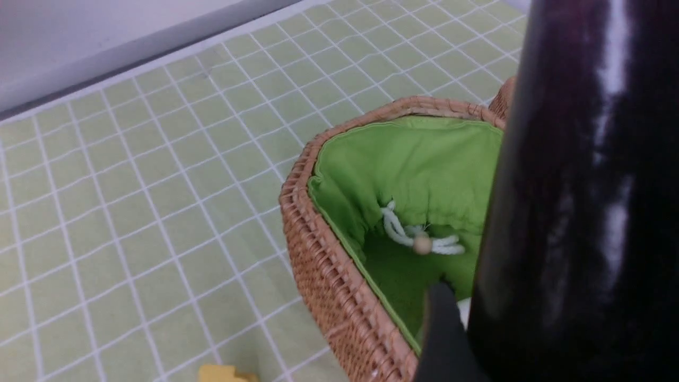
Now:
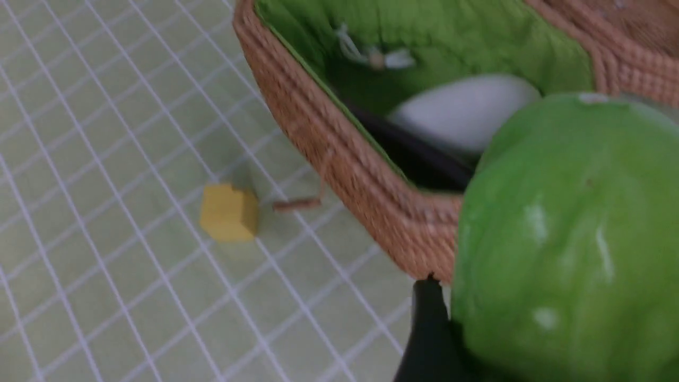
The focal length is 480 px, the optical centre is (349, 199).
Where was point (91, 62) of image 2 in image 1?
[107, 192]
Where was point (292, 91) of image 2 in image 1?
[336, 286]
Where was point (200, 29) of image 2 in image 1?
[231, 175]
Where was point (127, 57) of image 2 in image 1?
[146, 192]
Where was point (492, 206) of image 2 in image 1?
out of view
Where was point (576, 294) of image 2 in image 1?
out of view
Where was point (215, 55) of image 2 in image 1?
[241, 205]
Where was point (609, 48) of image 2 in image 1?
out of view
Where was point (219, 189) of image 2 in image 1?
[221, 375]
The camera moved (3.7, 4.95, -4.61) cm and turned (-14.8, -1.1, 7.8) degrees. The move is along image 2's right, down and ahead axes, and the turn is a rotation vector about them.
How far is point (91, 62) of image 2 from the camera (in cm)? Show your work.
In image 1: (107, 192)
Lens distortion: small
Corrected for the turn = (107, 192) rotated by (14.8, 1.1, -7.8) degrees = (104, 99)
Disparity in y = 99 − 62 = 37 px
Pixels from centre = 99 − 199 = -100 px
Depth = (focal length × move down − pixels from centre × move ahead) / disparity = (480 × 4.95 − (-100) × (-4.61)) / 37 = (2376 − 461) / 37 = 1915 / 37 = 51.8 cm
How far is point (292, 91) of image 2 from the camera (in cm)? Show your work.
In image 1: (336, 286)
Lens distortion: small
Corrected for the turn = (336, 286) rotated by (14.8, 1.1, -7.8) degrees = (349, 162)
Disparity in y = 162 − 91 = 71 px
Pixels from centre = 162 − 199 = -37 px
Depth = (focal length × move down − pixels from centre × move ahead) / disparity = (480 × 4.95 − (-37) × (-4.61)) / 71 = (2376 − 170.57) / 71 = 2205.43 / 71 = 31.1 cm
